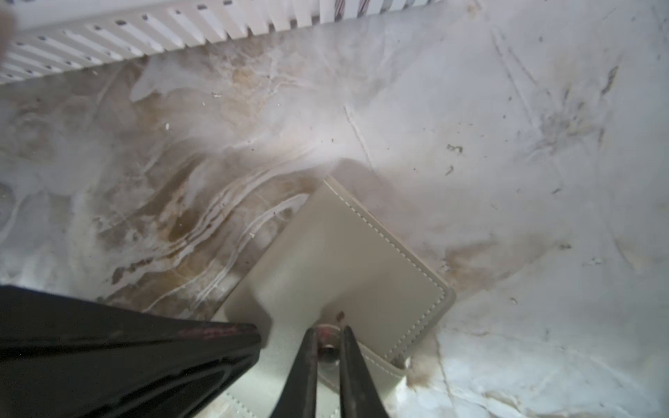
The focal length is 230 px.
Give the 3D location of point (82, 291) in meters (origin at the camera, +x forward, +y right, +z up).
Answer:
(0.120, -0.127, -0.040)

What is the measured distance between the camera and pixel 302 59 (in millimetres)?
106

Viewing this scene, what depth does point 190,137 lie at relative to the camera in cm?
11.1

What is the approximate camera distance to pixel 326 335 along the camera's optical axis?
9.4 centimetres

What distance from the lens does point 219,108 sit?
4.30 inches

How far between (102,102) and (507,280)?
20.9 cm

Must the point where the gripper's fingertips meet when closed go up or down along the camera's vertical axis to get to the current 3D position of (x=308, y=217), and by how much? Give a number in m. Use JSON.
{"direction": "up", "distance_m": 0.047}

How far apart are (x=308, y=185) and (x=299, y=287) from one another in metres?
0.043

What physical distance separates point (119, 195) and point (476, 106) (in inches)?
6.85

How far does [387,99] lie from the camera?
0.107 m

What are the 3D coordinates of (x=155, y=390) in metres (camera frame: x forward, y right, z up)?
(0.069, -0.051, -0.050)

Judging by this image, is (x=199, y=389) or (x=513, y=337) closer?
(x=199, y=389)

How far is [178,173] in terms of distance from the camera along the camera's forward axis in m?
0.113

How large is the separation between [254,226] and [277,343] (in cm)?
5.1

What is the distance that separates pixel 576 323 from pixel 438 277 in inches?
3.07

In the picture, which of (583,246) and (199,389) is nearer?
(199,389)

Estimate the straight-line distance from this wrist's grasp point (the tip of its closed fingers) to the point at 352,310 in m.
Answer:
0.014

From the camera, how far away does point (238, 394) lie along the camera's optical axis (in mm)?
113

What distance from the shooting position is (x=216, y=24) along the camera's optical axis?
0.293 feet

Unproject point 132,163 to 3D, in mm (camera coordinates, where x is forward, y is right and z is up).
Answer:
(113, -95, 20)

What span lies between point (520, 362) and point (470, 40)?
14.5 centimetres

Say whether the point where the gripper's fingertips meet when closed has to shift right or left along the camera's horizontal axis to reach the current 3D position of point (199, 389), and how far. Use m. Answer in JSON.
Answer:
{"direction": "left", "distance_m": 0.049}

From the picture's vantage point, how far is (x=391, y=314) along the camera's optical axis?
0.101 m

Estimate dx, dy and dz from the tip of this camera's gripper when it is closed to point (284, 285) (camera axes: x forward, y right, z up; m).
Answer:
(0.007, -0.020, 0.019)
